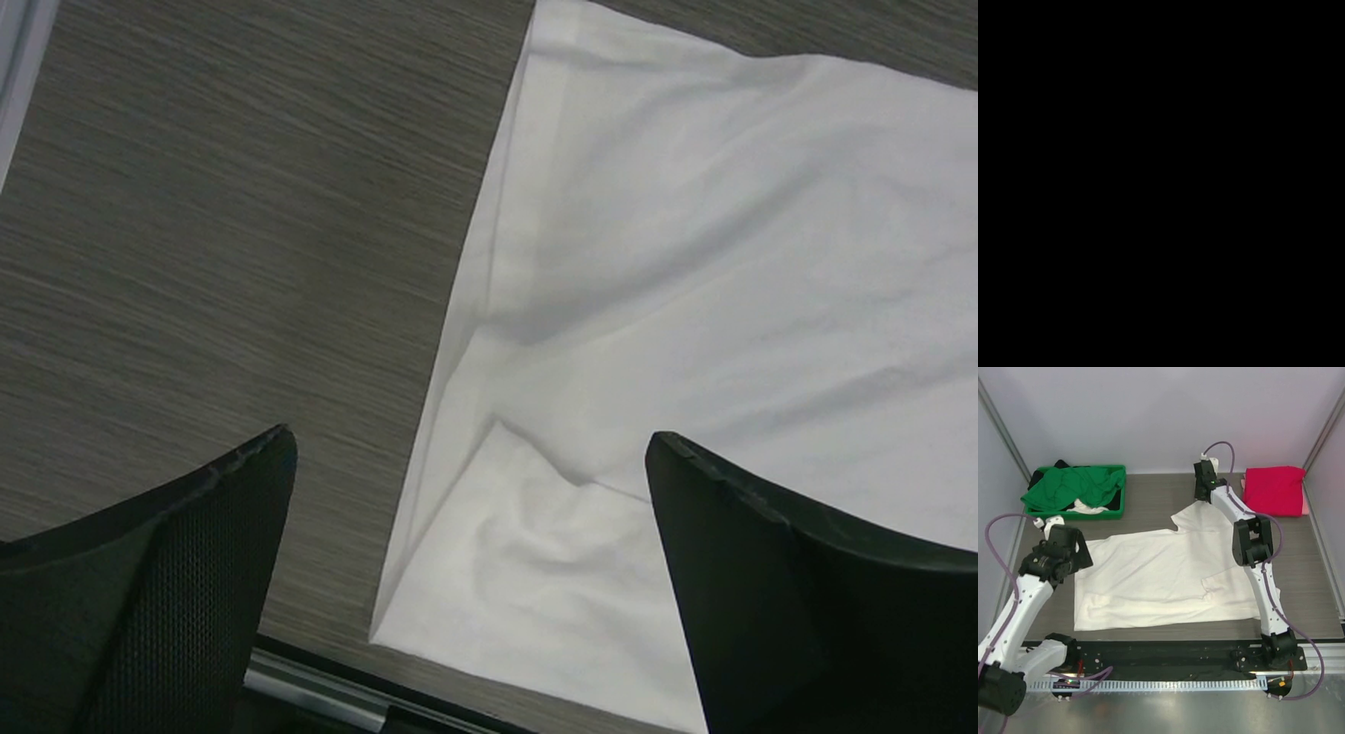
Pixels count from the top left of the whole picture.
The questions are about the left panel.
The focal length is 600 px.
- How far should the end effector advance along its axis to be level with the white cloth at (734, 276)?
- About 15.0cm along the axis.
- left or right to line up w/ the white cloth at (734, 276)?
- Hmm, right.
